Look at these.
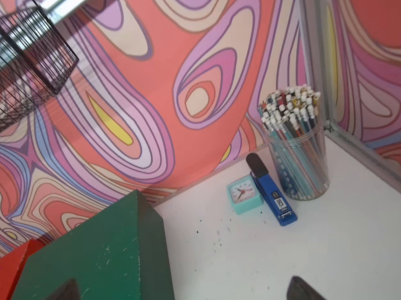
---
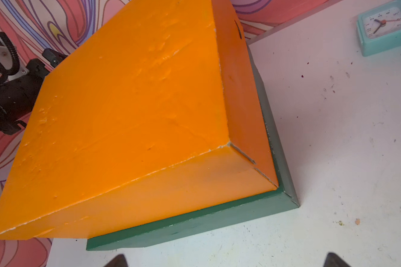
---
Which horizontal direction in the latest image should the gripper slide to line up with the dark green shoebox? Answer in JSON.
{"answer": "right"}
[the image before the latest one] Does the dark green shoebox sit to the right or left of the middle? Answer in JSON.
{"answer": "left"}
